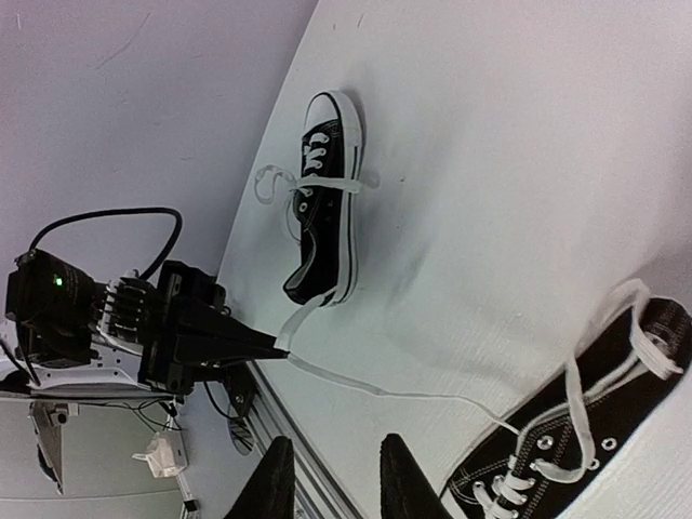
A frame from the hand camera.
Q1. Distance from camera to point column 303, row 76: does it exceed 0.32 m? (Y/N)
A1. Y.

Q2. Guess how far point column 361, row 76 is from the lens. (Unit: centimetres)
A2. It's roughly 42.4 cm from the lens.

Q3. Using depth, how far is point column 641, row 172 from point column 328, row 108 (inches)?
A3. I'd say 12.8 in.

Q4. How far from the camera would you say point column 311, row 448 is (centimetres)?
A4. Depth: 42.6 cm.

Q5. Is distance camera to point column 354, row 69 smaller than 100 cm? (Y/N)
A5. Y.

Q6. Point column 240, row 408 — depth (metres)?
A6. Looks like 0.538 m.

